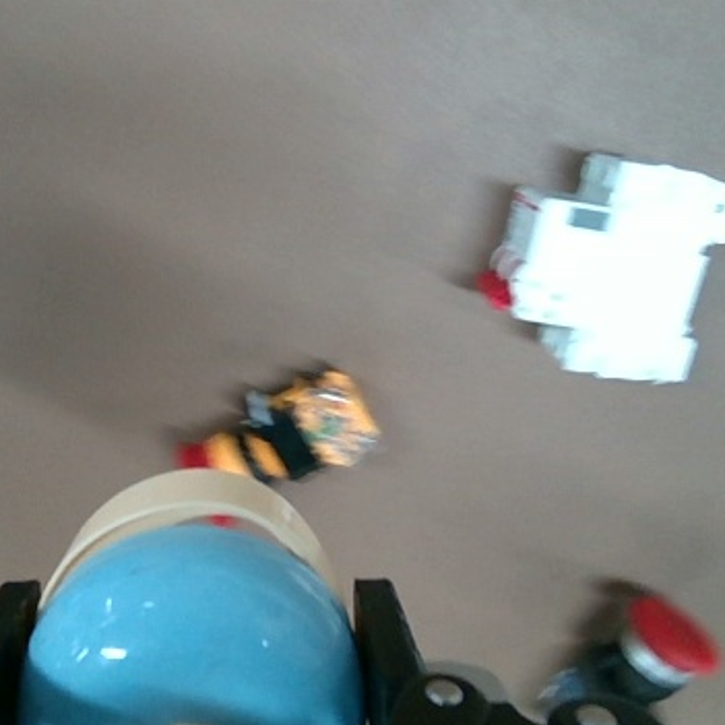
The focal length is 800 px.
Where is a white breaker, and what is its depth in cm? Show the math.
Position in the image: (600, 265)
Opposite edges: (573, 371), (639, 164)
Size in pixels = sqrt((639 - 573)^2 + (371 - 164)^2) = 217 px
True size ≈ 7.6 cm
Distance = focal length * true size / size in pixels = 800 * 7.6 / 217 = 28.0 cm
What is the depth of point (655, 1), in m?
0.284
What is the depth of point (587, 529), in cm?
34.8
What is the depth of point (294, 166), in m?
0.310
